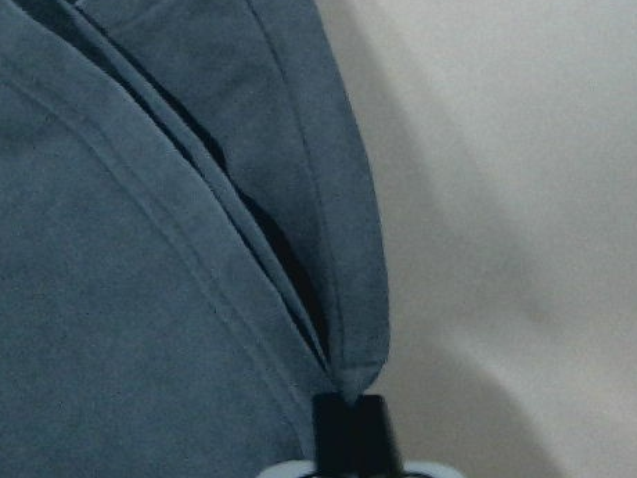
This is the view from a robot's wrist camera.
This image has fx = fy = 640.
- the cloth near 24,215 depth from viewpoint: 20.2 centimetres
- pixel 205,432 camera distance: 19.2 centimetres
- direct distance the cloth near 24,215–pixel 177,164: 5.4 centimetres
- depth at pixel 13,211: 20.3 centimetres
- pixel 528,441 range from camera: 19.0 centimetres
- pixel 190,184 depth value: 19.4 centimetres
